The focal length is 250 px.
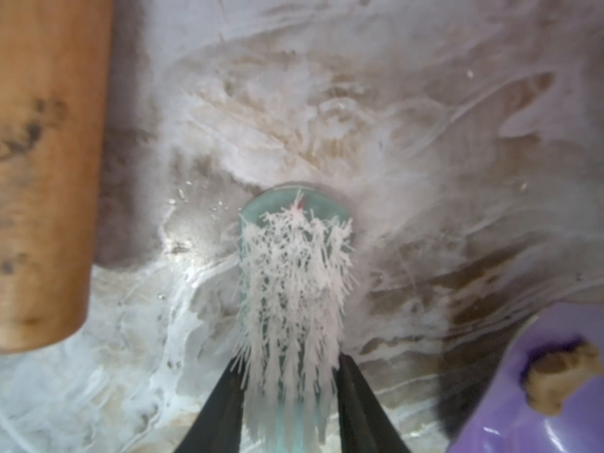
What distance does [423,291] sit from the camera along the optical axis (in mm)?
95

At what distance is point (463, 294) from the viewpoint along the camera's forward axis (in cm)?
9.7

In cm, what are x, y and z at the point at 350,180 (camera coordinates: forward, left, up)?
(8.3, -1.5, 1.4)

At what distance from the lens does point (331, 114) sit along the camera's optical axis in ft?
0.253

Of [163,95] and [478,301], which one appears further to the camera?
[478,301]

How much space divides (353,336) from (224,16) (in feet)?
0.344

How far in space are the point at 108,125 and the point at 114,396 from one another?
92 mm

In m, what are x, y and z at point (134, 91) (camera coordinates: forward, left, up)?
(0.070, 0.048, 0.036)

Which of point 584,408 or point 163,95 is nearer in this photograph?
point 163,95

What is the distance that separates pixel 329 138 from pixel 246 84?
1.12 inches

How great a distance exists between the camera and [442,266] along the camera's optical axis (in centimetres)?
9.3

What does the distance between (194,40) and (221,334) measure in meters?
0.088

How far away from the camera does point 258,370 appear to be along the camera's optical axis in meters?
0.088

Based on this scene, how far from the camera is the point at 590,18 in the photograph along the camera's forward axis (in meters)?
0.078

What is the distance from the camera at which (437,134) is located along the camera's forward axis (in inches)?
3.22

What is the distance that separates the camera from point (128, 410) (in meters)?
0.096

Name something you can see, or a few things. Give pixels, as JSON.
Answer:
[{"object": "teal brush", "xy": [293, 275]}]
